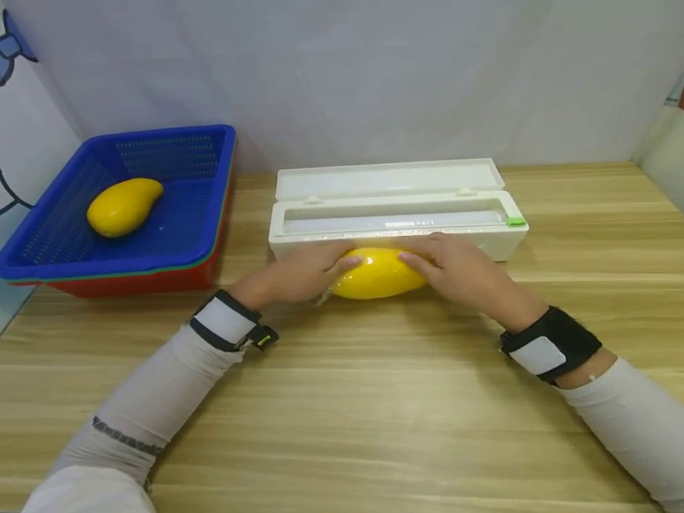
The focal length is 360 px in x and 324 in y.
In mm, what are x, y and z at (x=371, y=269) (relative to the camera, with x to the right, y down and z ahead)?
(37, 19, 464)

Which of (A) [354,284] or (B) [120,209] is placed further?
(B) [120,209]

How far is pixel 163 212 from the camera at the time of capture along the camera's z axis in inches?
24.83

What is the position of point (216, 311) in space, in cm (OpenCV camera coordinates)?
(-12.8, 6.2, 36.2)

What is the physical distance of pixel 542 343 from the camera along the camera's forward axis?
1.136 ft

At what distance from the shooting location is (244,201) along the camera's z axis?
0.65 meters

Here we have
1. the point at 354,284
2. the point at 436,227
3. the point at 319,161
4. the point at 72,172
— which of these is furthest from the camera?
the point at 319,161

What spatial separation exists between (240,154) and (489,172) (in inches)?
17.35

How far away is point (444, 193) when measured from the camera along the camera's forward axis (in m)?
0.54

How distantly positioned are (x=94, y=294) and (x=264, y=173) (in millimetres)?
373

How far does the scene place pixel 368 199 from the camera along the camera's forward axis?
21.29 inches

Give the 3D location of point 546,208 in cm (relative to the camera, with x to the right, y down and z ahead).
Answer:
(33.8, -8.8, 62.3)

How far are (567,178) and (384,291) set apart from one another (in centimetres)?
46.1

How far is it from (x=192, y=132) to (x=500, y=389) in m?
0.64

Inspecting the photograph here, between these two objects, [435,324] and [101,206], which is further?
[101,206]

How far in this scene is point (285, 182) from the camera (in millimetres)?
559

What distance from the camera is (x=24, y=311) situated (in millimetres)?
496

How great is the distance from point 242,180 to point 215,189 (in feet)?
0.70

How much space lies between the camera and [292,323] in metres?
0.48

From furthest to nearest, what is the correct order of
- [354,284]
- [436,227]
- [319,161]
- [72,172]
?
[319,161]
[72,172]
[436,227]
[354,284]

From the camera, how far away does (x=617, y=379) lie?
0.33m

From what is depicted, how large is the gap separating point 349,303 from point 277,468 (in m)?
0.23

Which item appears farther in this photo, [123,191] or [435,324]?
[123,191]
